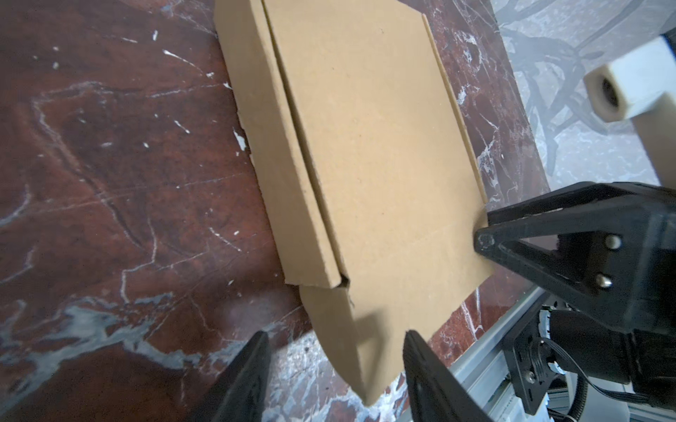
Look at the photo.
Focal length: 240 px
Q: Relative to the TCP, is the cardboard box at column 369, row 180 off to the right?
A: yes
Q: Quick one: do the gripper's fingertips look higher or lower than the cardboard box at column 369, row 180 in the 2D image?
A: lower
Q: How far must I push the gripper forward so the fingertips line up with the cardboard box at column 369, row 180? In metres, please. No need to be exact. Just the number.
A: 0.05
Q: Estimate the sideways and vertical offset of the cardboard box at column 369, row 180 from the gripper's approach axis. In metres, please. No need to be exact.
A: right: 0.02, then up: 0.05
